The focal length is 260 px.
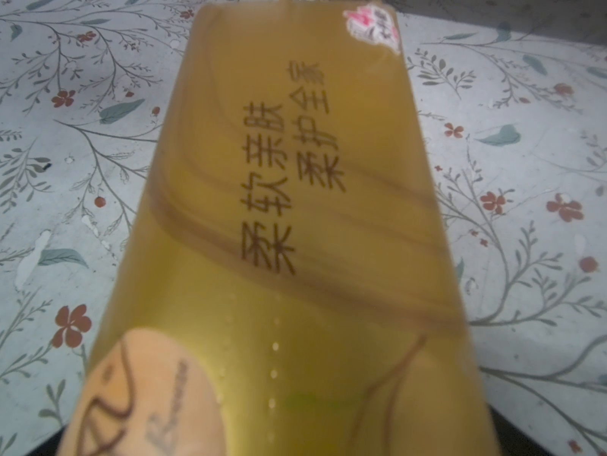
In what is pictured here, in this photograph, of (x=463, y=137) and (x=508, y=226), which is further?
(x=463, y=137)

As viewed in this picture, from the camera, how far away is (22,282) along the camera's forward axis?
12.5 centimetres

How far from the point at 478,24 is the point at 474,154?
13.4cm

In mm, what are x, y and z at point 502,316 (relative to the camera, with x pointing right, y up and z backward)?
(90, -37, -123)

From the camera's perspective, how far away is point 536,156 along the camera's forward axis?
0.162 meters

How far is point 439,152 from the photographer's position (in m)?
0.163

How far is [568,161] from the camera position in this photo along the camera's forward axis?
0.526ft

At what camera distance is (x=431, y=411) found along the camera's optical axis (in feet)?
0.209

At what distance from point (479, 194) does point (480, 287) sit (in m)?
0.052

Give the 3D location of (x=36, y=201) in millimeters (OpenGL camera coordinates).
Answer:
(-164, 15, -145)

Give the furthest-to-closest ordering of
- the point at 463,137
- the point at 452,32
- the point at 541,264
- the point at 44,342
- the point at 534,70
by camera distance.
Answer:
the point at 452,32 → the point at 534,70 → the point at 463,137 → the point at 541,264 → the point at 44,342

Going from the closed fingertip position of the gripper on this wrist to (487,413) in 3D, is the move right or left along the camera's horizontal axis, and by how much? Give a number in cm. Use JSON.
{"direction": "right", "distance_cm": 5.3}

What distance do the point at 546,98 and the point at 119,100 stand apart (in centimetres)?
30.2

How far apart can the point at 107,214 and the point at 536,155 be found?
0.257m

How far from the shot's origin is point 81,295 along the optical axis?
0.402 feet

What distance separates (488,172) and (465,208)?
0.099 feet

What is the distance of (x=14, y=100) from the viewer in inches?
7.13

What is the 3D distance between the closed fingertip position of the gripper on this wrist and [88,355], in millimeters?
94

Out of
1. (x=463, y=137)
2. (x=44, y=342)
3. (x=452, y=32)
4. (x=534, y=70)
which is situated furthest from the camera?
(x=452, y=32)

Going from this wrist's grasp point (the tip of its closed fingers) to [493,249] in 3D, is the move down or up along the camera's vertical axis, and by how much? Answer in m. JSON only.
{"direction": "up", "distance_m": 0.039}

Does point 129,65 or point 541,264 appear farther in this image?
point 129,65

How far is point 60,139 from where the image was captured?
165 millimetres

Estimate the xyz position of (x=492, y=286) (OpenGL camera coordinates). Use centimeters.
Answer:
(9.0, -2.6, -12.9)

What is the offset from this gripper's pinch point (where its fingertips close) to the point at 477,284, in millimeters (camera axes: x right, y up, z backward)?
(89, 24, -33)

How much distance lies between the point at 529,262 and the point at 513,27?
19.6cm

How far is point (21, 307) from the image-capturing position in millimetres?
119
